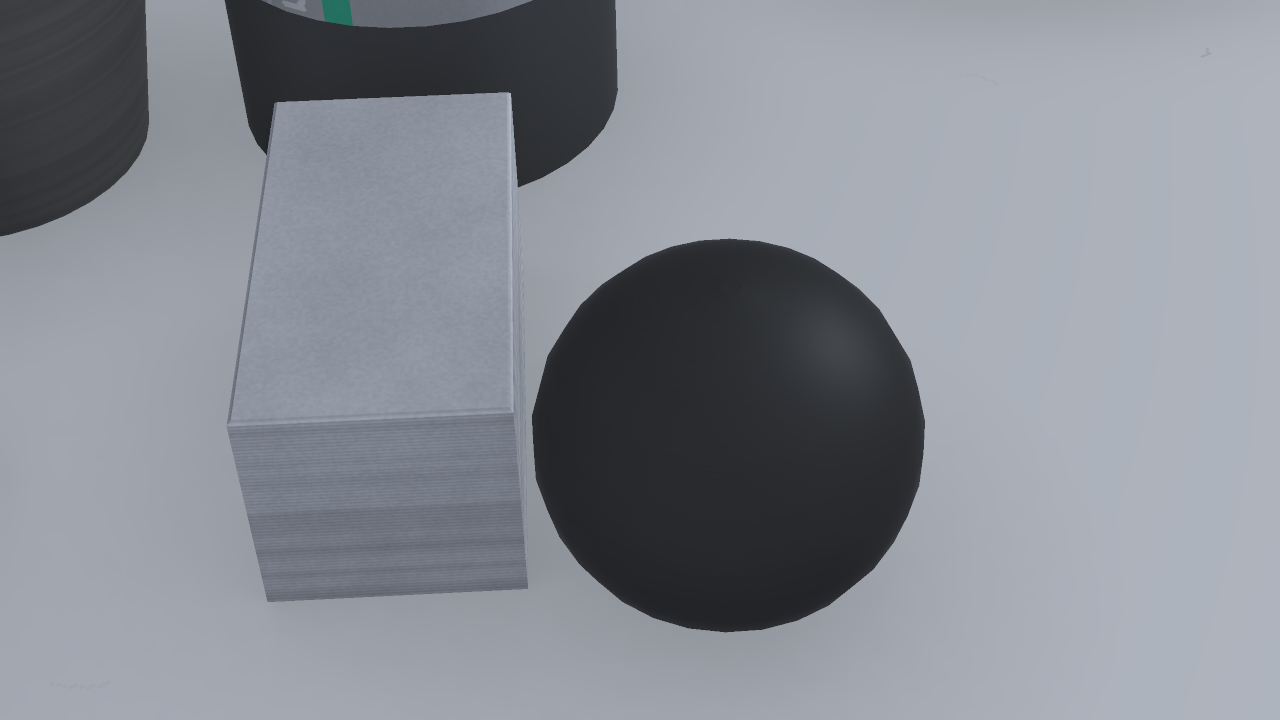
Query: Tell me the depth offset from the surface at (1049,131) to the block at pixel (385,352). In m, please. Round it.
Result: About -0.10 meters
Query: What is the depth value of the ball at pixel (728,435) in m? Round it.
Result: About 0.24 meters
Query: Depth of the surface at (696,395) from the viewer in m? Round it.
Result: About 0.25 meters
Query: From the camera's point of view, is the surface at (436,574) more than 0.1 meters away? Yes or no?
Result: Yes
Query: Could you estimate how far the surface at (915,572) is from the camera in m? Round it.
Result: About 0.29 meters
